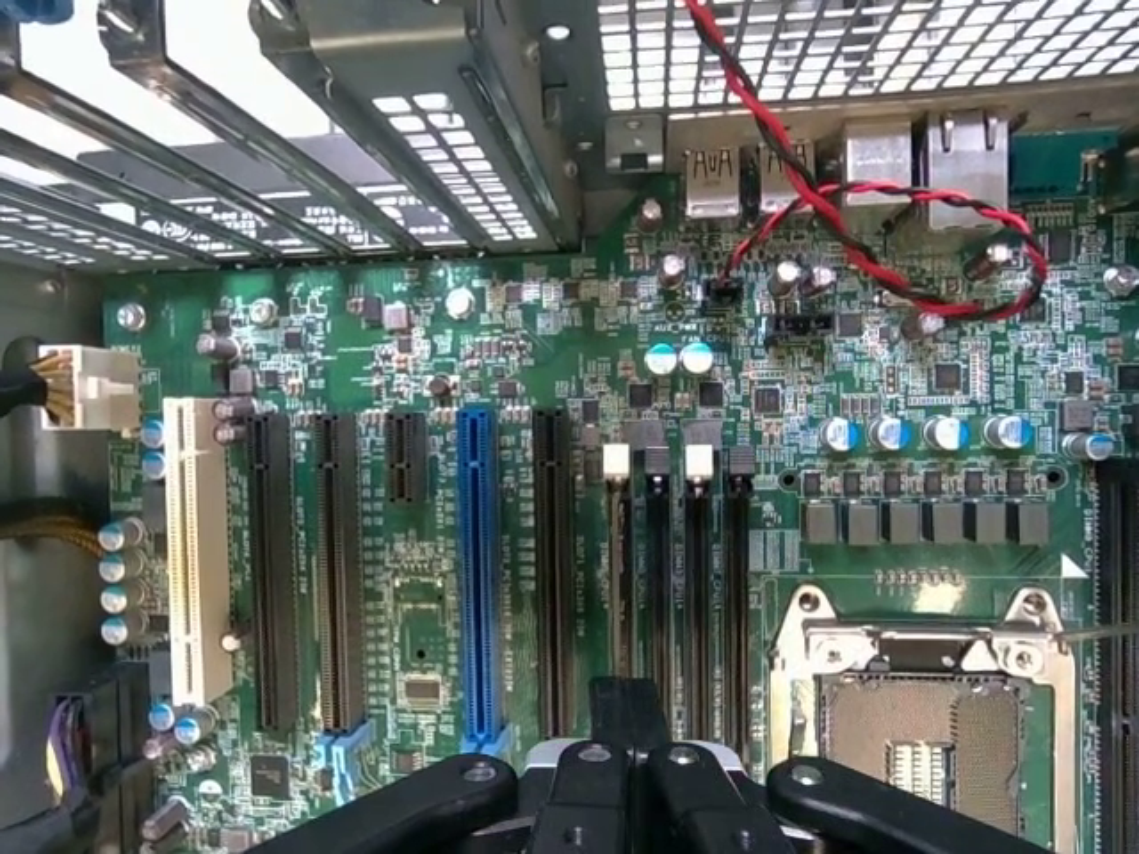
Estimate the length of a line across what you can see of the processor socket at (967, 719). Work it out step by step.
True size ≈ 7.8 cm
Opposite edges: (769, 718), (1077, 720)
Size in the image = √((1077 - 769)² + (720 - 718)²) = 308 px
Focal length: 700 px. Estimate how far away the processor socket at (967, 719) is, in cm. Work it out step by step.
Distance = focal length · true size / size in the image = 700 · 7.8 / 308 = 17.7 cm
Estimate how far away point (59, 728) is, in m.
0.181
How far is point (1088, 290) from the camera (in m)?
0.178
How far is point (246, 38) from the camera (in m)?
0.090
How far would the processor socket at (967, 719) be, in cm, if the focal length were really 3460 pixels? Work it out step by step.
Distance = focal length · true size / size in the image = 3460 · 7.8 / 308 = 87.6 cm
